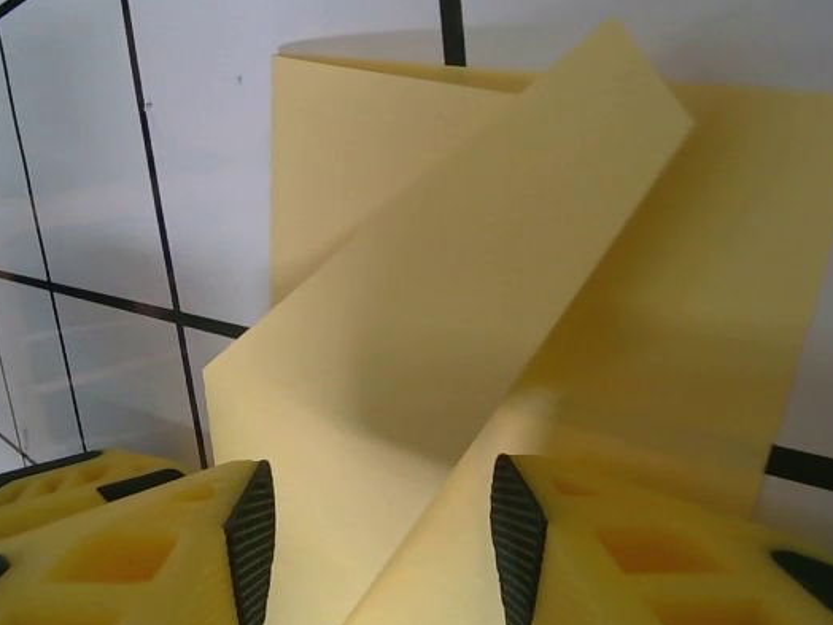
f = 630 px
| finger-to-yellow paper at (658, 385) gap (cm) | 4.1 |
